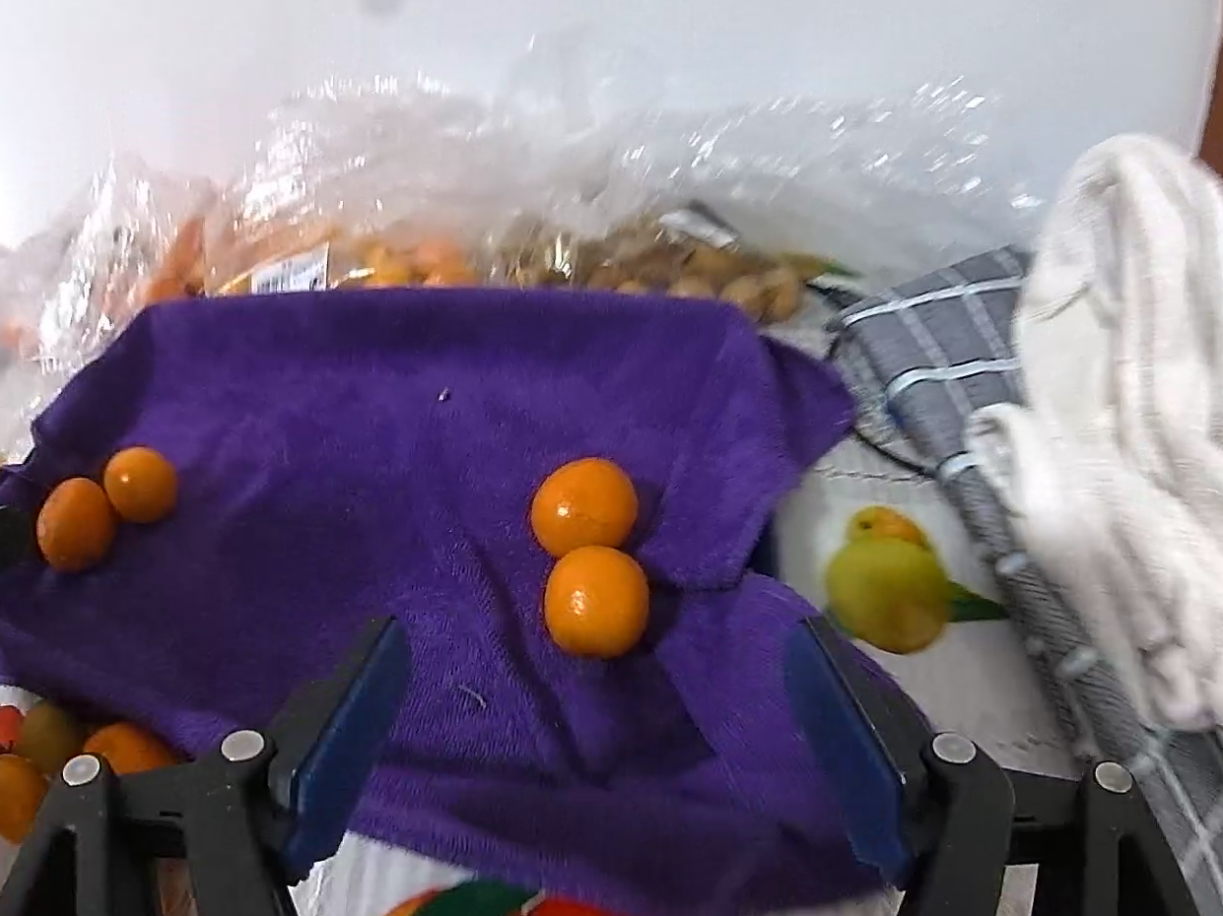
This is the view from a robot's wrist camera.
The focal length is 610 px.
From the camera's view, does the smaller orange fruit near <598, 597> sit to the right or to the left of the grey checked cloth near <932, 344>?
=> left
Is the smaller orange fruit near <598, 597> too wide to go between the gripper's fingers at their full opening of 2 inches? True or false?
=> False.
Which is it in the photo: is the smaller orange fruit near <598, 597> up or down from the grey checked cloth near <932, 344>?
=> down
